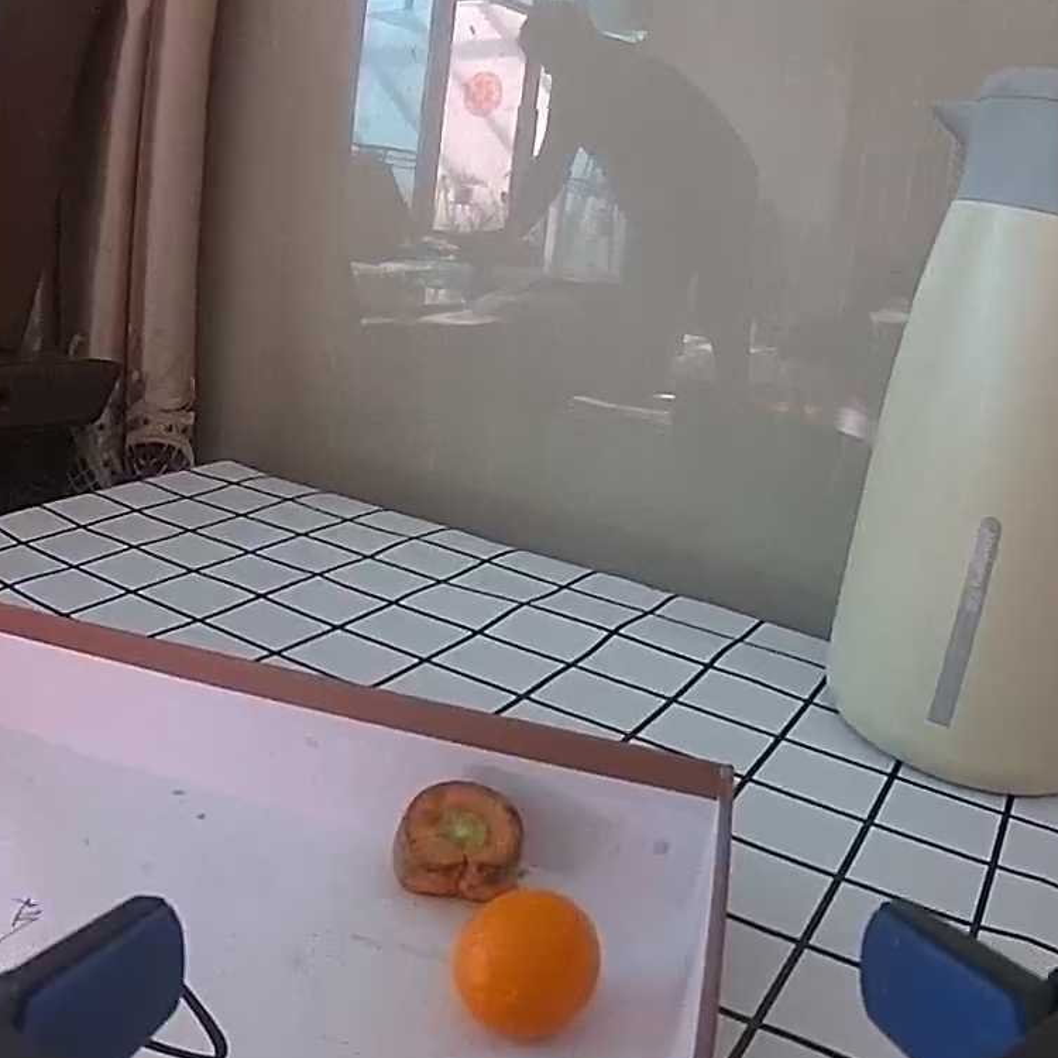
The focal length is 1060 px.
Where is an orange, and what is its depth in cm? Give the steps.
Pixel: (524, 967)
Edges: (482, 1024), (572, 903)
Apparent size = sqrt((572 - 482)**2 + (1024 - 903)**2) = 151 px
True size ~ 3.5 cm
Depth = focal length * true size / apparent size = 1060 * 3.5 / 151 = 24.6 cm
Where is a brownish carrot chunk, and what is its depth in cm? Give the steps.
Pixel: (461, 832)
Edges: (397, 833), (522, 845)
Apparent size = sqrt((522 - 397)**2 + (845 - 833)**2) = 126 px
True size ~ 3.3 cm
Depth = focal length * true size / apparent size = 1060 * 3.3 / 126 = 27.8 cm
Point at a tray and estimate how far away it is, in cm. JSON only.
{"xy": [23, 775], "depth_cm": 30.8}
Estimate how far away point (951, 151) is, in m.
0.43
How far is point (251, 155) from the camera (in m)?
0.64
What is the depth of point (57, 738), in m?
0.33
